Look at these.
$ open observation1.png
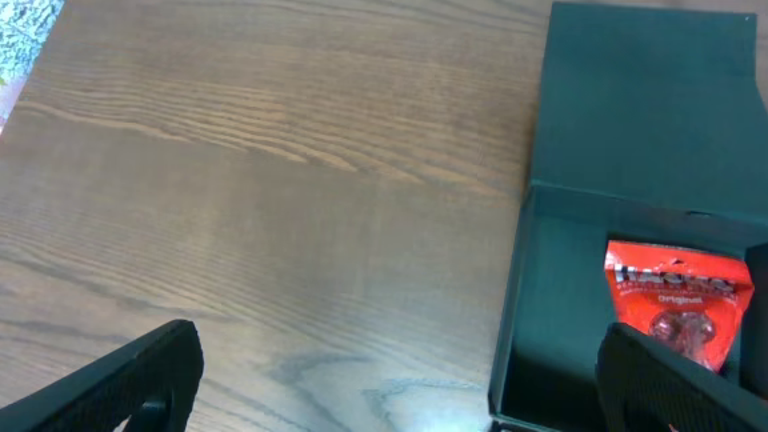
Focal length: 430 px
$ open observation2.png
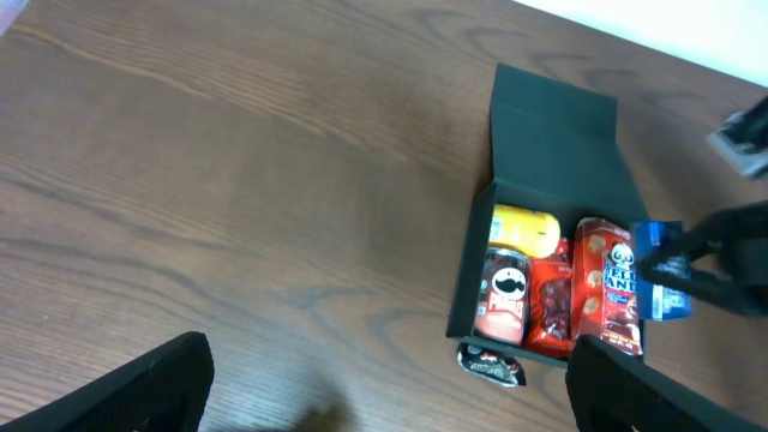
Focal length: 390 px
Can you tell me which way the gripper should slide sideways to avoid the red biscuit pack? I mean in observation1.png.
left
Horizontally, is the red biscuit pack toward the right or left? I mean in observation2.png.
right
